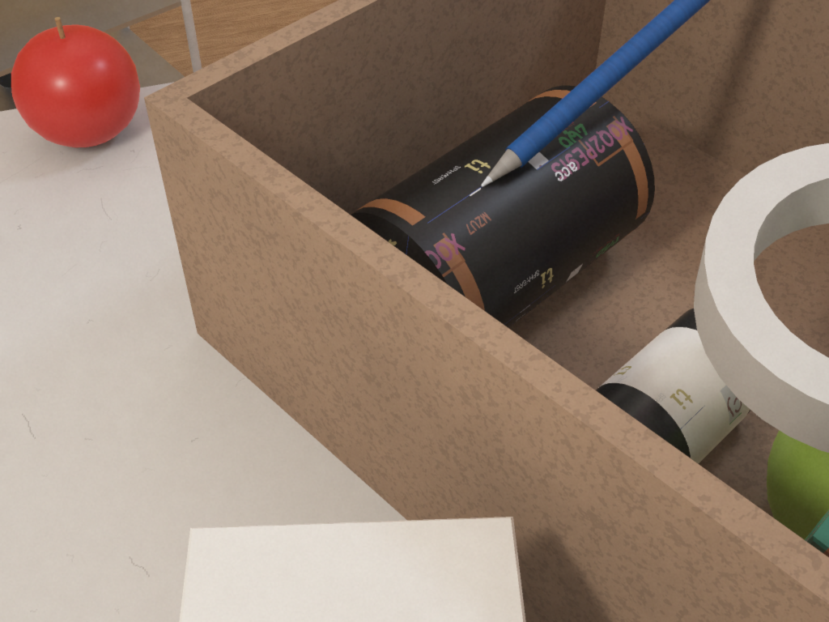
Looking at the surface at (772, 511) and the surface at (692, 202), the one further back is the surface at (692, 202).
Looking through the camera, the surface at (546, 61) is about 20 in away.
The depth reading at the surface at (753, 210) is 13 in.
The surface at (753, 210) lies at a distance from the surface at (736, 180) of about 7 in.
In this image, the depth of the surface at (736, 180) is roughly 20 in.
